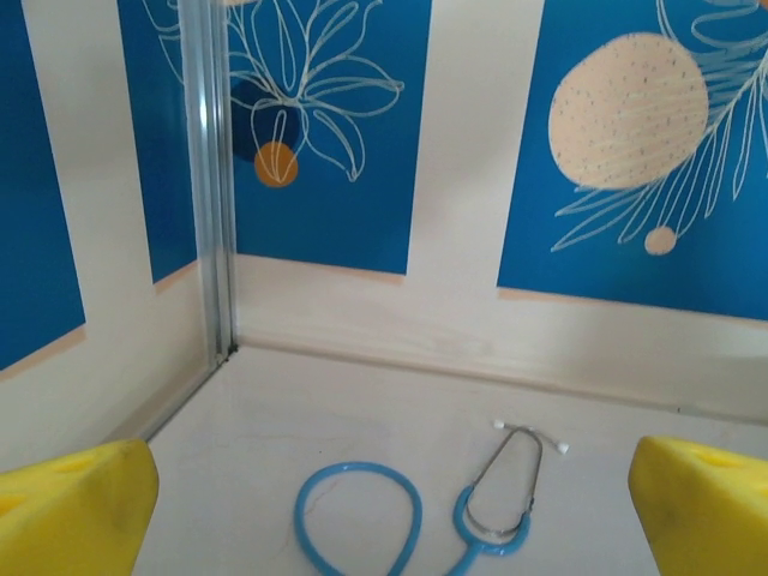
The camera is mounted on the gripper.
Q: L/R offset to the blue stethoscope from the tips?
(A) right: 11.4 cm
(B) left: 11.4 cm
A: (A) right: 11.4 cm
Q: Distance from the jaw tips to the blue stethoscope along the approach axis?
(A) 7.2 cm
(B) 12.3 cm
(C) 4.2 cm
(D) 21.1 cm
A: (D) 21.1 cm
